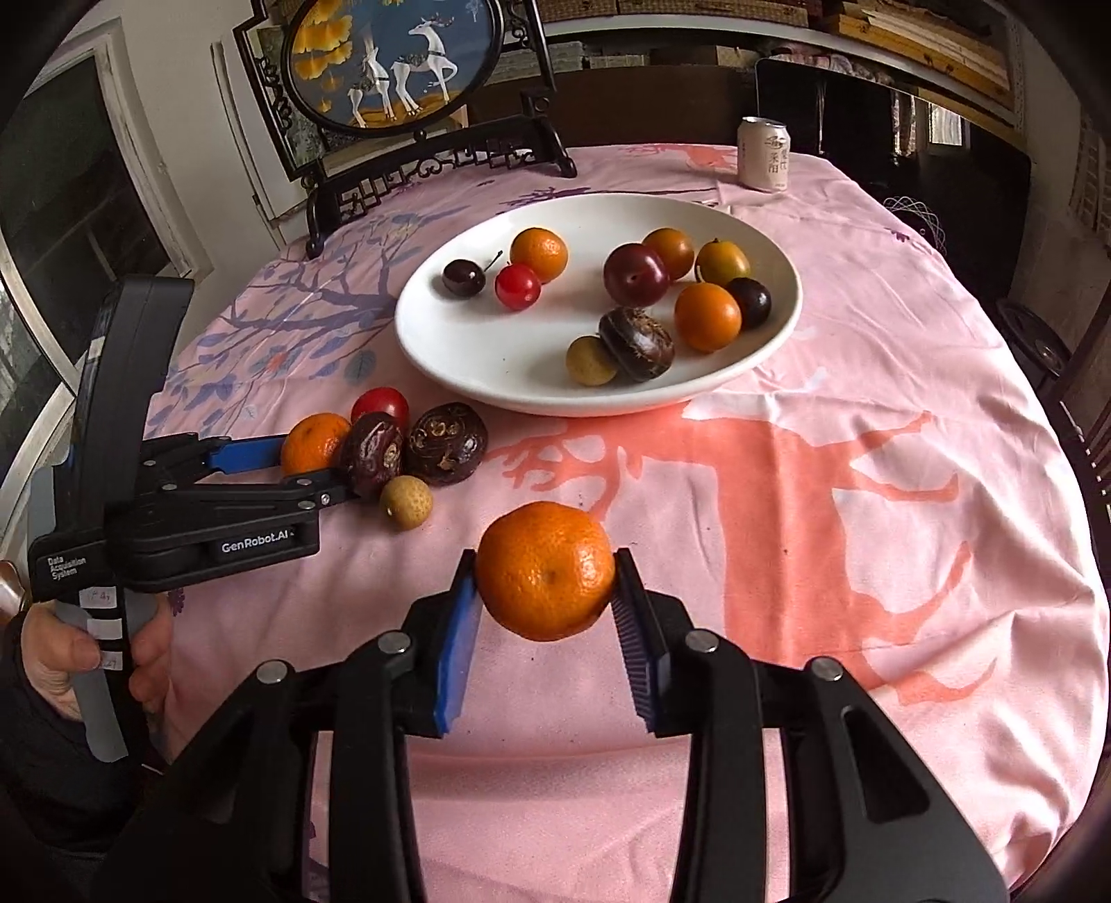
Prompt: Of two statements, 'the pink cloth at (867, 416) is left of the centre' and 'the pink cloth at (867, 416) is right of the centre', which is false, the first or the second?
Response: the first

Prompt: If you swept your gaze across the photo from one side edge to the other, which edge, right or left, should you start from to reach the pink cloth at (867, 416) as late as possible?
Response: left

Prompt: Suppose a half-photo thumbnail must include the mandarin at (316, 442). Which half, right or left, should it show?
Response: left

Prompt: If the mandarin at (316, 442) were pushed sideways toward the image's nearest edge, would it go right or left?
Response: left

